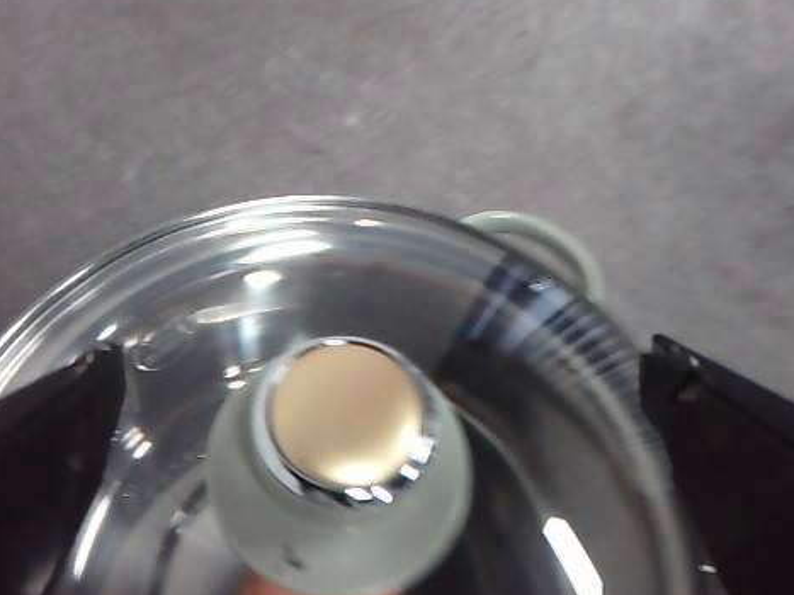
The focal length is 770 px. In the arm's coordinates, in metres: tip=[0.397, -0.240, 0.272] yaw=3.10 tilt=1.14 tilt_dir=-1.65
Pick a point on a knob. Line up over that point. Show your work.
Knob: pixel (349, 453)
Going straight down, the gripper lands at: (362, 550)
Error right in the image ≈ -0.004 m
Error up in the image ≈ 0.017 m
Image right, in the arm's axes = (cos(yaw), sin(yaw)) = (cos(3.10), sin(3.10)) = (-0.999, 0.042)
Image up, in the arm's axes = (-sin(yaw), cos(yaw)) = (-0.042, -0.999)
Move = error right * image right + error up * image up = -0.004 * (-0.999, 0.042) + 0.017 * (-0.042, -0.999) = (0.003, -0.017) m
New position = tip + move = (0.397, -0.240) + (0.003, -0.017) = (0.400, -0.257) m
Length of the move = sqrt(0.003^2 + (-0.017)^2) = 0.017 m
Lined up to begin with (within 0.02 m)? 0.017 < 0.02, so yes
